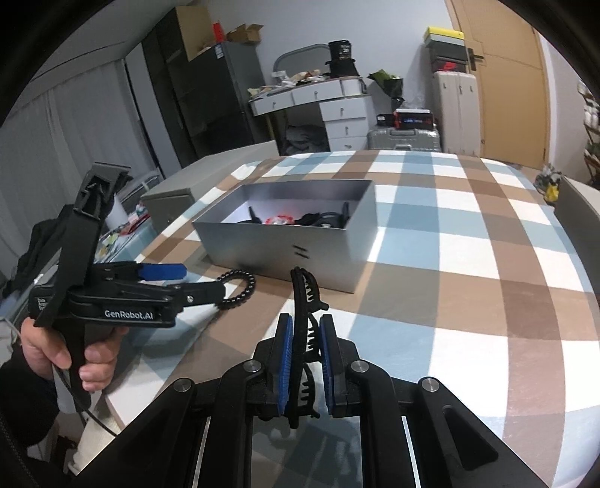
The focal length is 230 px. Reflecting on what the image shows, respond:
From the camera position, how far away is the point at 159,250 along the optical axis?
352 mm

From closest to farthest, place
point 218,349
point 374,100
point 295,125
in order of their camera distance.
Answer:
point 218,349 → point 374,100 → point 295,125

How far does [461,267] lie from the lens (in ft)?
0.602

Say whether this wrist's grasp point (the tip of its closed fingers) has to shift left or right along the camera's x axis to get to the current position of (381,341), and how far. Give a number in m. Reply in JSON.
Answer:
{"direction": "right", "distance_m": 0.053}

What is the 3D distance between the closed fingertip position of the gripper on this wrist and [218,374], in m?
0.093

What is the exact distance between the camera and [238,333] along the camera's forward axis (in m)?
0.187

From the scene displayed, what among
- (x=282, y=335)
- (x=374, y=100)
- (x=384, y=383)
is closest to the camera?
(x=384, y=383)

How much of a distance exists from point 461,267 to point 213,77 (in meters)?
2.321

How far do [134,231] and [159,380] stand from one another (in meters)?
0.899

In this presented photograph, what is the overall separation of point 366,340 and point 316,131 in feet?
6.746

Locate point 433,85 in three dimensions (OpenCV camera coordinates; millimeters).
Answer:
(940, -1303, 1150)

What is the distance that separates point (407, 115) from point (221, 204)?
52.68 inches

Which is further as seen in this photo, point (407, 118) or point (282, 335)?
point (407, 118)

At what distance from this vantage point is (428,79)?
1.263 m

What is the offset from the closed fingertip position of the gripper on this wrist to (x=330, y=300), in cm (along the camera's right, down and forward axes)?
(1.9, -0.3, 6.4)

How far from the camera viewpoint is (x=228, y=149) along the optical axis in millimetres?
2026

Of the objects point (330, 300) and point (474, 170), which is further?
point (474, 170)

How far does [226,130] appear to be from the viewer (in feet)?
6.106

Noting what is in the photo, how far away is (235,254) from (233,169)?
42.4 cm

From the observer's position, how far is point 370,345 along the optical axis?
15.3 centimetres

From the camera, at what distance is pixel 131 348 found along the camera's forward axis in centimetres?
19.0

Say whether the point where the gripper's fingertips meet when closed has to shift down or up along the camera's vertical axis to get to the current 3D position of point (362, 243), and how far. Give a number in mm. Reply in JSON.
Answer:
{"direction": "up", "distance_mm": 51}

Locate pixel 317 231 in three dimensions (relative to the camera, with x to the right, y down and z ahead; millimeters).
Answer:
(7, -21, 167)

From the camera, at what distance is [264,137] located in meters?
1.923

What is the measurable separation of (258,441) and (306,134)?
2113mm

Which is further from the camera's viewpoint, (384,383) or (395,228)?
(395,228)

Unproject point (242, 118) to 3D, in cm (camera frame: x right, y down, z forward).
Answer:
(-56.8, -125.5, 171.0)
